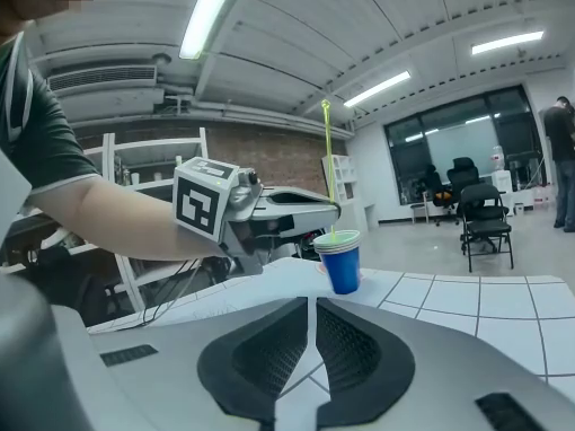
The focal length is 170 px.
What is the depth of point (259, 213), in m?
0.183
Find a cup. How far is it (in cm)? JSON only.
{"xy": [337, 251], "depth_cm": 22.8}
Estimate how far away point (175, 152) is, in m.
1.611
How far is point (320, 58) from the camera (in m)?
1.887
